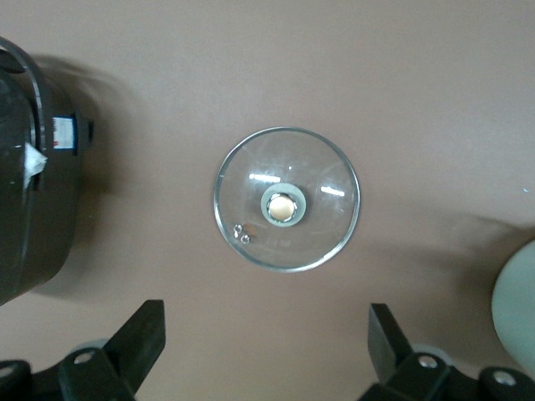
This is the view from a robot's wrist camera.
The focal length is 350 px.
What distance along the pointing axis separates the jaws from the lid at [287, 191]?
37.5 cm
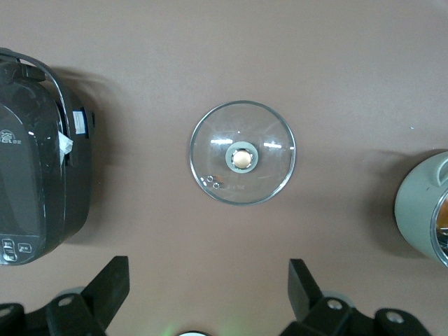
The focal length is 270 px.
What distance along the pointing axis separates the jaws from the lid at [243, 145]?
43.0 cm
